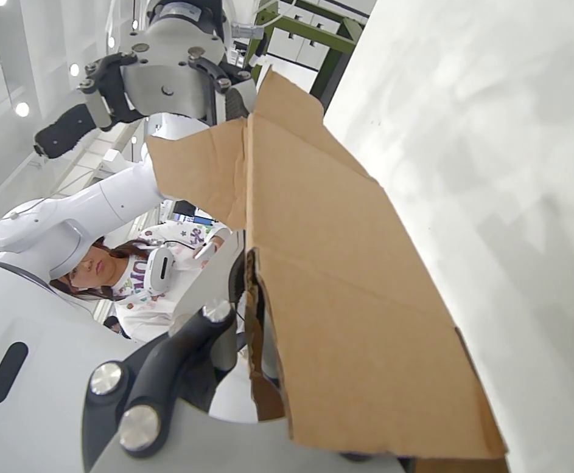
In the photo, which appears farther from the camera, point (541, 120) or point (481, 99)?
point (481, 99)

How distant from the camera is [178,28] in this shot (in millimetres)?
192

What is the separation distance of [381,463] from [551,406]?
180 millimetres

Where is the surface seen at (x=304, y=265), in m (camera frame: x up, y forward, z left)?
(-0.007, 0.079, -0.004)

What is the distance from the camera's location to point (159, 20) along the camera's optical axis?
192 millimetres

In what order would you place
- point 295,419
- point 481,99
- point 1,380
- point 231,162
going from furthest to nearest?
1. point 1,380
2. point 481,99
3. point 231,162
4. point 295,419

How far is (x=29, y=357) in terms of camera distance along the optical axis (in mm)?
326

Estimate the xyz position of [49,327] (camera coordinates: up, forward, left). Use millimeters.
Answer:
(-122, 357, 314)

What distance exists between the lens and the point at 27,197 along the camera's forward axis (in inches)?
171.38

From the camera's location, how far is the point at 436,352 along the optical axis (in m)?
0.088

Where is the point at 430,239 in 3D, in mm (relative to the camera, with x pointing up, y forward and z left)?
(-2, 282, -135)

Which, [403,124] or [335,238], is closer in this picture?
[335,238]

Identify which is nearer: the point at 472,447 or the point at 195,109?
the point at 472,447

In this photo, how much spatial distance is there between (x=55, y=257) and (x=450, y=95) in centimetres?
62.3

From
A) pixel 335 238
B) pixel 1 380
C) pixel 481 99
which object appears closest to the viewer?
pixel 335 238

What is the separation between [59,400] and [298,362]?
433 mm

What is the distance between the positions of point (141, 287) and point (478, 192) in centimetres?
94.6

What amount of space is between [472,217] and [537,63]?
119 mm

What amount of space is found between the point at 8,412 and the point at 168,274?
654 millimetres

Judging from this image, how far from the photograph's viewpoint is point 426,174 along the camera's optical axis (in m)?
0.299

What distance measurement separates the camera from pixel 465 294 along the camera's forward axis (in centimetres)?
23.5

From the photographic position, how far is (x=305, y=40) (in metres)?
1.358

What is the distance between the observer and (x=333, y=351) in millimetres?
68
